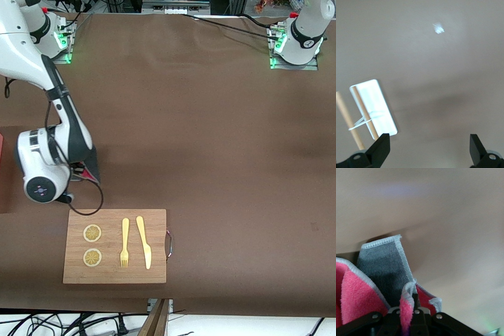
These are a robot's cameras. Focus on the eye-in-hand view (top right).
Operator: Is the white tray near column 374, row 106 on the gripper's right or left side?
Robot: Left.
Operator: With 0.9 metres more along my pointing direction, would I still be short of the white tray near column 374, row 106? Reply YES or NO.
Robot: NO.
